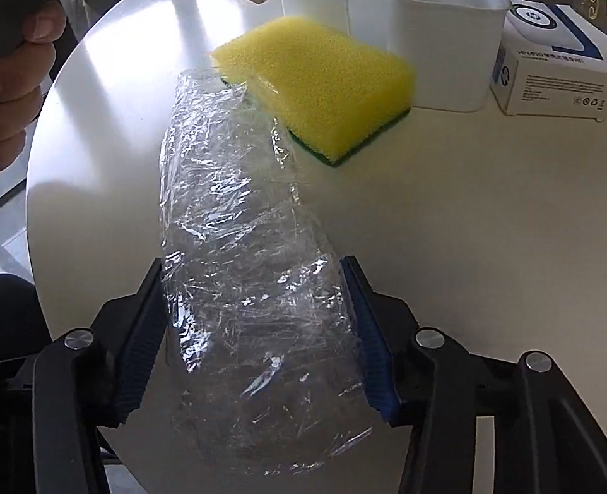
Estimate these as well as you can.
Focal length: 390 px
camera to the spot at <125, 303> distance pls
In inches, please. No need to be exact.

4 inches

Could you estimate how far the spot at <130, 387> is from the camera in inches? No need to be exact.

3 inches

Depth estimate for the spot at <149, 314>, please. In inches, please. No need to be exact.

4 inches

